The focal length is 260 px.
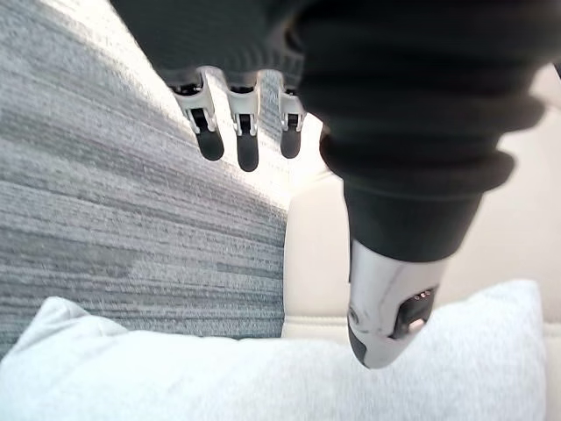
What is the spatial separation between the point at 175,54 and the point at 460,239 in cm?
9.1

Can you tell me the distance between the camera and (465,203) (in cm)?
6.4

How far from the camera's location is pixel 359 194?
68mm

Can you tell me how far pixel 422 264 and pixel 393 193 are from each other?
2.8 centimetres

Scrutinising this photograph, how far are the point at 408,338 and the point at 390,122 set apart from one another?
0.08 metres

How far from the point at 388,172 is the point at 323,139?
0.76 inches

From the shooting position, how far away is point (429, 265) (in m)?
0.08

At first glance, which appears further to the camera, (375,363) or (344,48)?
(375,363)

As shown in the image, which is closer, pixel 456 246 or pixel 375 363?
pixel 456 246

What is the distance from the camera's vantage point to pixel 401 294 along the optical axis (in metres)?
0.08

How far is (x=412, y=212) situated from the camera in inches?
2.53

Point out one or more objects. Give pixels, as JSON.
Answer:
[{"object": "white cushion", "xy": [220, 377]}, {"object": "sofa", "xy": [316, 255]}]

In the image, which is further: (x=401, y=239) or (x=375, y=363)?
(x=375, y=363)

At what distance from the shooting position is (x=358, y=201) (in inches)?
2.81

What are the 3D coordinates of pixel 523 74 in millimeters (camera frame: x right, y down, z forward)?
(45, -27, 51)

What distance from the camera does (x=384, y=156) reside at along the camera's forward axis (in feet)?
0.20

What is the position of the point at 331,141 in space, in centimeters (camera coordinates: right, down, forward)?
(1.1, -1.9, 6.6)

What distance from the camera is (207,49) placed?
2.48 inches
